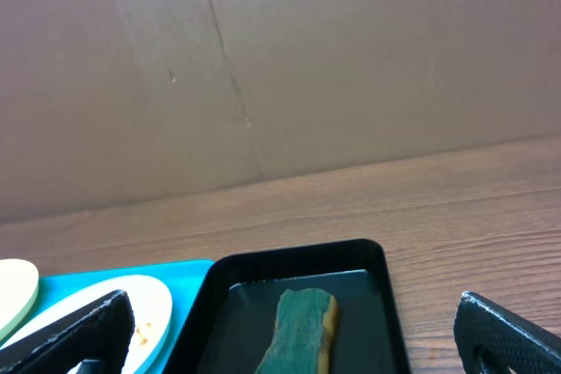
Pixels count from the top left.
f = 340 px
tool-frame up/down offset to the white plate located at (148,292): down: 20.0 cm
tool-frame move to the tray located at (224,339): left: 6.6 cm, down: 19.7 cm, forward: 16.0 cm
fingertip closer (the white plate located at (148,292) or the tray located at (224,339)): tray
